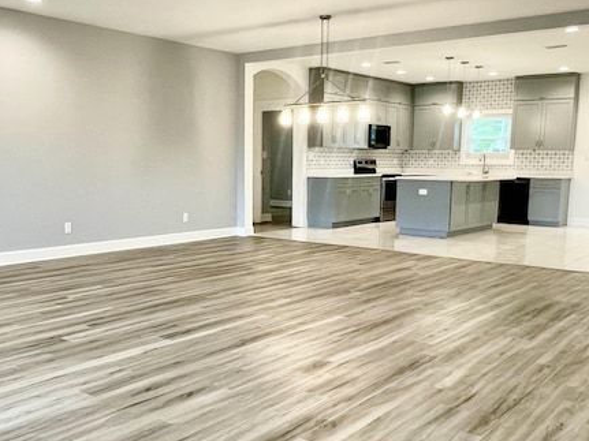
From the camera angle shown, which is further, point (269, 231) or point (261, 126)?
point (261, 126)

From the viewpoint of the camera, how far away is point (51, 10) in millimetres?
6834

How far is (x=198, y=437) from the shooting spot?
2628mm

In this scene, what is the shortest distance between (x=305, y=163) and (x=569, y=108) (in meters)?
4.92

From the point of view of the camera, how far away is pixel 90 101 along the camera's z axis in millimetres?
7646

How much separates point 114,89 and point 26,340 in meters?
4.66

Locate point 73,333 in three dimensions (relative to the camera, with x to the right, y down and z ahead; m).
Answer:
(-1.51, 0.77, 4.14)

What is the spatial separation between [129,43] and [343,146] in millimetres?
4603

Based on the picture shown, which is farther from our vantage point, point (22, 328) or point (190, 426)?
point (22, 328)

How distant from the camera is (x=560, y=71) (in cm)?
1153

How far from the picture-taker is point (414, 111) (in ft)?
43.7

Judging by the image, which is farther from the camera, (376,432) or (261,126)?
(261,126)

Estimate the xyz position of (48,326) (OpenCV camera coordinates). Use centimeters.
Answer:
(-174, 75, 430)

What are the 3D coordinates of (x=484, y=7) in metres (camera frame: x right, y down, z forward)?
(1.93, -2.16, 6.61)

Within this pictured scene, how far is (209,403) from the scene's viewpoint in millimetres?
3003

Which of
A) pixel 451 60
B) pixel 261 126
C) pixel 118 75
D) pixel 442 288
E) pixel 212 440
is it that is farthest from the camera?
pixel 261 126

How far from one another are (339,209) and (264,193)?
210 centimetres

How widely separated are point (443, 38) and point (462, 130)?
5771mm

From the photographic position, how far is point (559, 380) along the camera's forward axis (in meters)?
3.48

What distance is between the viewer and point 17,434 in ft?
8.58

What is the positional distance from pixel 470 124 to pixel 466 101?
1.57 ft

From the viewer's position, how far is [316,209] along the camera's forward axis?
35.7 ft

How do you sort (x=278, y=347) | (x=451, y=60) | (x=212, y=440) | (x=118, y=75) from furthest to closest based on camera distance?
(x=451, y=60)
(x=118, y=75)
(x=278, y=347)
(x=212, y=440)
